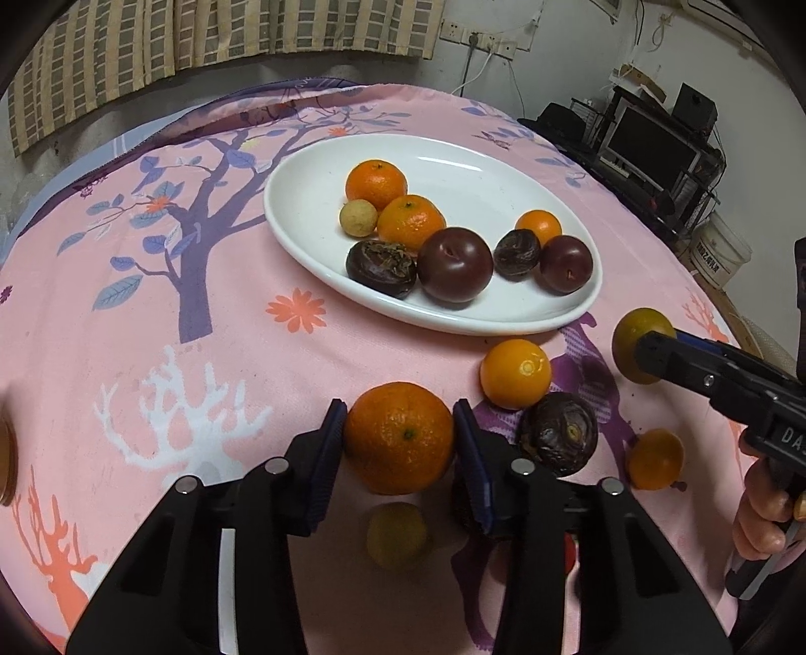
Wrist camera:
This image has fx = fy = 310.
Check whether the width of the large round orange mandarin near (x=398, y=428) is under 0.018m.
No

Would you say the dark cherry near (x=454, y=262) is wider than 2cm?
Yes

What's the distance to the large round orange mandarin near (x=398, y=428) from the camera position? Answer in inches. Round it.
4in

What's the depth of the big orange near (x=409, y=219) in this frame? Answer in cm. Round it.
17cm

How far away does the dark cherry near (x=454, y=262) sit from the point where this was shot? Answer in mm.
149mm

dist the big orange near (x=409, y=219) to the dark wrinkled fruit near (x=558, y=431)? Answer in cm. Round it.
14cm

